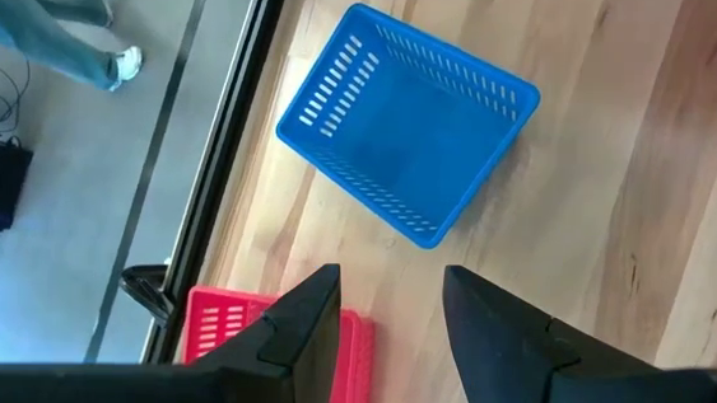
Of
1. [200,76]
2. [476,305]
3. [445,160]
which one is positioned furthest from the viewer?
[200,76]

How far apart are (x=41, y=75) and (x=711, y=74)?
2818 millimetres

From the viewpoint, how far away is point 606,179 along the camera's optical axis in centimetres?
26.0

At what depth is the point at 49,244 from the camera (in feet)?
6.54

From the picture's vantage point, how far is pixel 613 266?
251 mm

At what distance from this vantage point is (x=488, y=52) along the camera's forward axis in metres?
0.31

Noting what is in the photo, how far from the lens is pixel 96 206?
1.88m

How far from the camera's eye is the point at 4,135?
2.26 metres

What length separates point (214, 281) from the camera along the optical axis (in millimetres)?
395

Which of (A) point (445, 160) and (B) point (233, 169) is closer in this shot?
(A) point (445, 160)

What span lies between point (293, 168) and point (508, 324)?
0.32 metres

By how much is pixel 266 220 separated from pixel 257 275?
1.98 inches

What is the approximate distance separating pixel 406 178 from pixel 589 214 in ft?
0.42

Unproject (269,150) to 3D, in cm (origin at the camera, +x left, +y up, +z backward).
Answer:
(8.3, 4.7, -38.8)

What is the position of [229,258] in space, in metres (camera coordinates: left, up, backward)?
(0.122, -0.055, -0.391)

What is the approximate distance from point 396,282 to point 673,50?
236mm

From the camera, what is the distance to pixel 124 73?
184.1cm

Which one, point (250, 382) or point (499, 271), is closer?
point (250, 382)

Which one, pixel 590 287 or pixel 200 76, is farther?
pixel 200 76

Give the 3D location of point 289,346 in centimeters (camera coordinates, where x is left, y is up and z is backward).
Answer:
(1.1, -2.2, -6.3)

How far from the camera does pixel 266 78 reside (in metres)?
0.40

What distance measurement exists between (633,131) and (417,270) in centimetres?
16.8

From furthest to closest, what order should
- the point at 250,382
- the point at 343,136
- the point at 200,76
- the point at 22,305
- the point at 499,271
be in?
the point at 22,305 > the point at 200,76 > the point at 343,136 > the point at 499,271 > the point at 250,382
